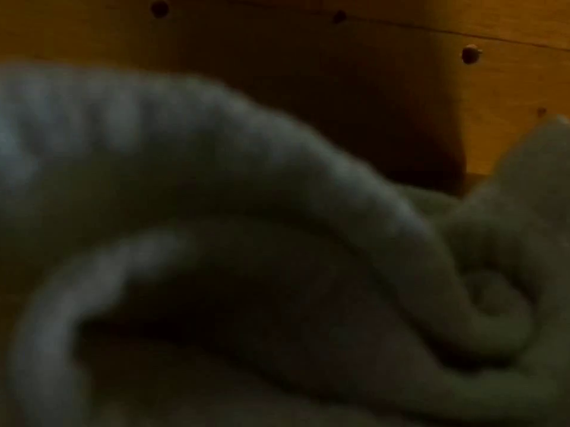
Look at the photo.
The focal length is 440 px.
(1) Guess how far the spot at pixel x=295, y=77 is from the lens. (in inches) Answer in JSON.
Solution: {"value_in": 8.8}
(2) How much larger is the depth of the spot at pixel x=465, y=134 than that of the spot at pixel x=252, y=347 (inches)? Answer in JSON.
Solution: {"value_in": 4.9}
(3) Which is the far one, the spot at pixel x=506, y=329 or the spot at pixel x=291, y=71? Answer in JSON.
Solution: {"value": "spot at pixel x=291, y=71"}
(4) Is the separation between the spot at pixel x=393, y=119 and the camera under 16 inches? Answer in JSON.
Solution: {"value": true}
